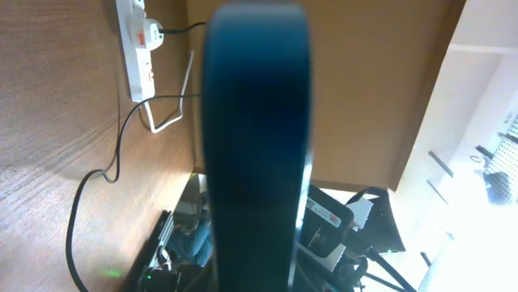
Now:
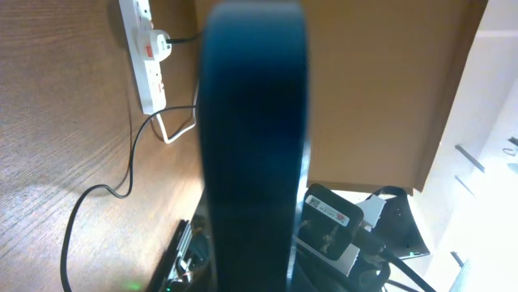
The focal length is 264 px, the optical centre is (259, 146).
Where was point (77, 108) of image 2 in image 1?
[68, 89]
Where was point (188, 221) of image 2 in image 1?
[170, 212]
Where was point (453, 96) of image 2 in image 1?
[427, 102]
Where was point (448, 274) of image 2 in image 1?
[417, 273]
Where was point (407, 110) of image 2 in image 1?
[385, 113]
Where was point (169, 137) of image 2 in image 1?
[156, 127]
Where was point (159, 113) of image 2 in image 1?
[147, 102]
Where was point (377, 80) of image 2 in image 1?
[359, 83]
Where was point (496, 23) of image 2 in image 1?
[469, 38]
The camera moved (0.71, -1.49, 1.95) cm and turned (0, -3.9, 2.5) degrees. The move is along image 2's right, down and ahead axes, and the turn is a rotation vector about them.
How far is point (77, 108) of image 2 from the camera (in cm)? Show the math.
Match in image 1: (68, 89)
Lens distortion: small
Corrected for the turn = (68, 89) rotated by (0, 3.9, -2.5) degrees = (92, 99)
Shift in x = 92 - 77 = 15 px
Pixels from centre = 92 - 259 = -167 px
Depth = (focal length · move right - pixels from centre · move ahead) / shift = (264 · 0.71 - (-167) · 1.95) / 15 = (187.44 - (-325.65)) / 15 = 513.09 / 15 = 34.2 cm
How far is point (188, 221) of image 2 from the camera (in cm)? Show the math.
Match in image 1: (170, 212)
Lens distortion: small
Corrected for the turn = (170, 212) rotated by (0, 3.9, -2.5) degrees = (192, 214)
Shift in y = 214 - 221 = -7 px, too small to triangulate
Depth ≈ 74.3 cm
